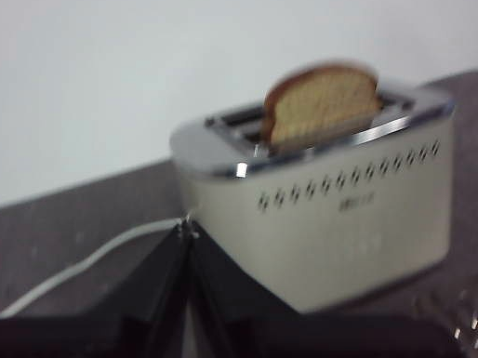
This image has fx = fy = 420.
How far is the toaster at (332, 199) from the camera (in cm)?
37.0
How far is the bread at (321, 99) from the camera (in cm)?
34.6
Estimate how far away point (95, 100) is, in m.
0.75
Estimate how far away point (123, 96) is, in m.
0.76
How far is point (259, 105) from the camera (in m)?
0.46
